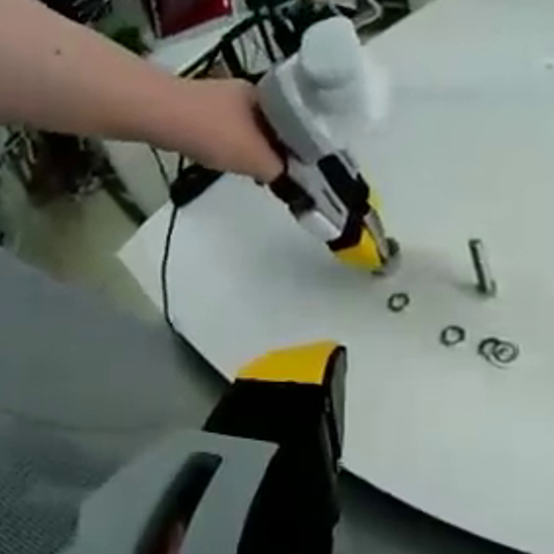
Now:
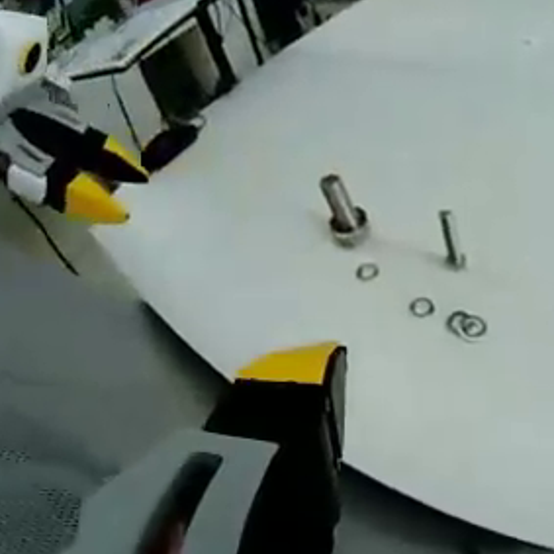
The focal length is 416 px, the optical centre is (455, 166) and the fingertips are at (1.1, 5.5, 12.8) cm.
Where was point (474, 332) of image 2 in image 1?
[505, 358]
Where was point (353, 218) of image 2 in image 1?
[384, 249]
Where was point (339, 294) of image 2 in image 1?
[370, 324]
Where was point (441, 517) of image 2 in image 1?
[469, 538]
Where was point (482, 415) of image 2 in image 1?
[512, 439]
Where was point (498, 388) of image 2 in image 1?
[528, 412]
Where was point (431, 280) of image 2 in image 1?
[462, 308]
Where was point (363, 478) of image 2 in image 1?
[387, 498]
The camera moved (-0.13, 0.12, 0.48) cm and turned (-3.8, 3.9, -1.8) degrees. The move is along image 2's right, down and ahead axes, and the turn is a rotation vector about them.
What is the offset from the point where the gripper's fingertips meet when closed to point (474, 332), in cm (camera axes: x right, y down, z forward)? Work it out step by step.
In image 1: (505, 358)
Lens distortion: too large to triangulate
Depth by eye: about 27.7 cm
Right of the camera: about 1.4 cm
Down from the camera: about 11.7 cm
Offset = (right, down, depth) - fingertips = (1.4, 11.7, 27.7) - (1.1, 5.5, 12.8) = (0.3, 6.2, 14.9) cm
Between the fingers? no
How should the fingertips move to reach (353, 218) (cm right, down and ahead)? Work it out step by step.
In image 1: (384, 249)
Lens distortion: small
Without the rotation = (384, 249) rotated by (3.8, -3.9, 1.8) degrees = (353, 219)
Shift in y = 219 - 218 = 1 px, too small to triangulate
Depth by eye: about 34.7 cm
Right of the camera: about -8.7 cm
Down from the camera: about 4.4 cm
Offset = (right, down, depth) - fingertips = (-8.7, 4.4, 34.7) - (1.1, 5.5, 12.8) = (-9.8, -1.1, 21.9) cm
Between the fingers? no
